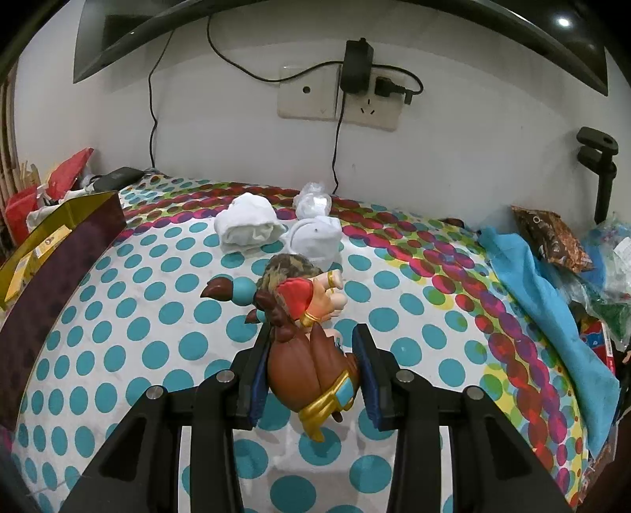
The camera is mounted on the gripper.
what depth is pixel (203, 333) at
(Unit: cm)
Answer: 16.4
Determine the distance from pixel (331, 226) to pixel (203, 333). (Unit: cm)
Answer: 13.3
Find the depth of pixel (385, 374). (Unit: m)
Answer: 0.079
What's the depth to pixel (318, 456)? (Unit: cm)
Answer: 10.5
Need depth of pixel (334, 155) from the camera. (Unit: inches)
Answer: 12.7
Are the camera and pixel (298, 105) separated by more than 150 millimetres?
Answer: yep
